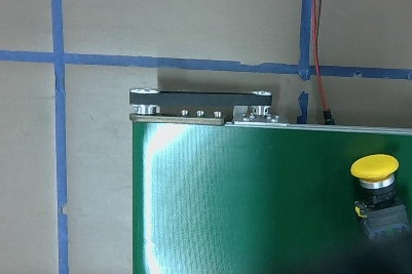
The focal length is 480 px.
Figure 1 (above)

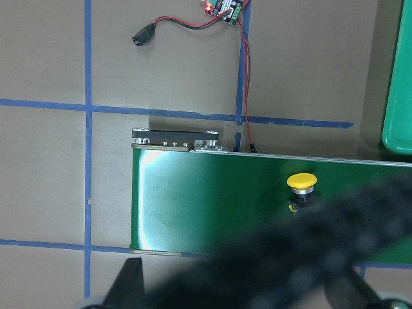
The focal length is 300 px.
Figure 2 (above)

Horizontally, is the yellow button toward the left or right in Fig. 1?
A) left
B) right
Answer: B)
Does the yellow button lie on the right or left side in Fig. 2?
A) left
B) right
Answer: B)
